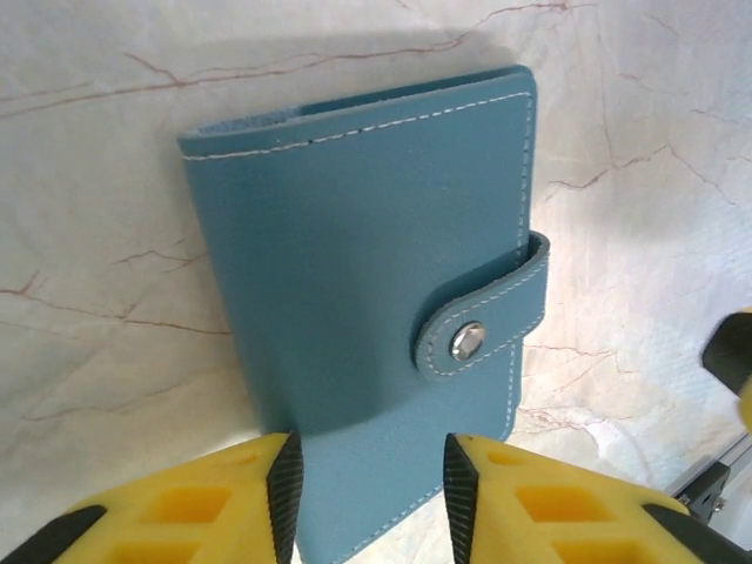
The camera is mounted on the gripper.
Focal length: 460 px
How far to the left or right of where the gripper is pointing is the card holder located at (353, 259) in cm?
left 0.4 cm
in gripper frame, up/down to the card holder in cm?
up 4.0 cm
What is the projected distance from the fingertips to the card holder along the approach direction in cm?
0.8 cm
